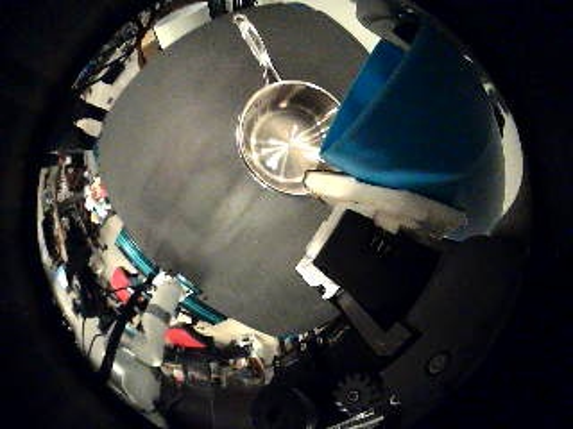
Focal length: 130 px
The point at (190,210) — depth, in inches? Estimated at 10.7 in.
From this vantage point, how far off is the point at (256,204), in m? 0.293 m, roughly.
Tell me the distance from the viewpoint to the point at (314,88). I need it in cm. 18.2 cm.
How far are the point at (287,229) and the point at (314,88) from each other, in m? About 0.293 m, straight-line.
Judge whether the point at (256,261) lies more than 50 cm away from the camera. No
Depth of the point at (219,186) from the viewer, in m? 0.271 m from the camera.
